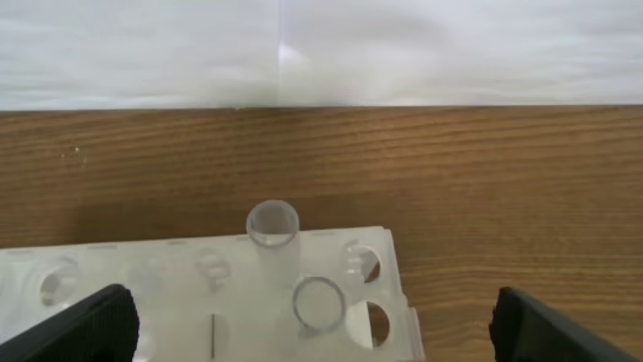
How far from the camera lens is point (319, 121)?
0.32 metres

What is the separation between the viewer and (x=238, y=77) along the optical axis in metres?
0.30

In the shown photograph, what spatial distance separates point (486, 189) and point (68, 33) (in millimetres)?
306

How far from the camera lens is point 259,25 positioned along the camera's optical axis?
26.5cm

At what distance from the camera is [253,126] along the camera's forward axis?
1.021ft

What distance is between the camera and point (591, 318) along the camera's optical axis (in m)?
0.26

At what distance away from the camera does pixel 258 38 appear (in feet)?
0.90

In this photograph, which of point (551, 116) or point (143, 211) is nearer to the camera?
point (143, 211)

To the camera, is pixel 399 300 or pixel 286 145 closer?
pixel 399 300

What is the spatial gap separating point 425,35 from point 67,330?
271 mm

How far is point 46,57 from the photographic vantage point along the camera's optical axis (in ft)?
0.89

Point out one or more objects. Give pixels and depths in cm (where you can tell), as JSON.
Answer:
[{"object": "white backdrop", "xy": [315, 22], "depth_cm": 26.7}, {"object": "clear plastic test tube rack", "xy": [167, 319]}]

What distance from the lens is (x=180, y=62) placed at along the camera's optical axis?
0.28 m

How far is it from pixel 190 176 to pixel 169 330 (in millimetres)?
147

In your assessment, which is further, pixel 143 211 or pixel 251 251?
pixel 143 211

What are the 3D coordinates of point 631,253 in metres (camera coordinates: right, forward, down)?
(0.213, 0.280, 0.050)

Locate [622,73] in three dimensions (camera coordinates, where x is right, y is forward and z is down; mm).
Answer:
(236, 321, -84)

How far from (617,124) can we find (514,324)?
1.098 feet
